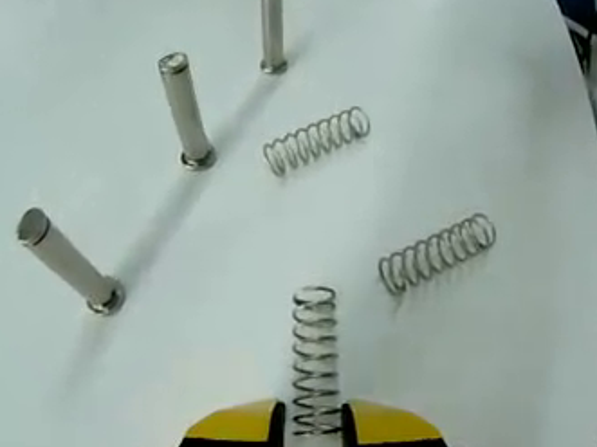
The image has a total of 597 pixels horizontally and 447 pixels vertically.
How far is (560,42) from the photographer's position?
0.28m

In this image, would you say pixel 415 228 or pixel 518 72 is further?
pixel 518 72

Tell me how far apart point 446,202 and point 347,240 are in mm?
53

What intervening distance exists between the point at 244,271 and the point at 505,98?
0.649ft

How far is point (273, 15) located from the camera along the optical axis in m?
0.18

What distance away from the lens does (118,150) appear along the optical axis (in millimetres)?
184

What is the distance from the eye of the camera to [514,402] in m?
0.12

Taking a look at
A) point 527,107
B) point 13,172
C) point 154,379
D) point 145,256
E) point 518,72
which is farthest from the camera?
point 518,72

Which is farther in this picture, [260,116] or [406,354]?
[260,116]

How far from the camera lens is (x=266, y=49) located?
20.5cm

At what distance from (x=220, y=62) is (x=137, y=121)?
0.07 metres

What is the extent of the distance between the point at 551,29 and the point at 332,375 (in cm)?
38.7

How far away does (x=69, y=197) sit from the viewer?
0.17 meters

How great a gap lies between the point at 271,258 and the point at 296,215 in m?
0.02

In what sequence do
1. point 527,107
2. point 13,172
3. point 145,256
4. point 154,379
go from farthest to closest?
point 527,107, point 13,172, point 145,256, point 154,379

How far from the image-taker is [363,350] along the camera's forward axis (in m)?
0.13

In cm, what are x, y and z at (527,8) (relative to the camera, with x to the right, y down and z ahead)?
(24.6, -23.8, 31.2)

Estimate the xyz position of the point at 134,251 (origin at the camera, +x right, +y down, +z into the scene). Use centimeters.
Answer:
(-7.0, 1.1, 15.3)

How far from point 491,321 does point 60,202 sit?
207 millimetres

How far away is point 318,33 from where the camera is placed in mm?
243

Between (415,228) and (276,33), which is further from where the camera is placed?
(276,33)

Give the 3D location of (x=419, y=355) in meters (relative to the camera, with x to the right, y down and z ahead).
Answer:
(0.045, 0.049, 0.132)

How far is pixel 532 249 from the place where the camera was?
15.6cm
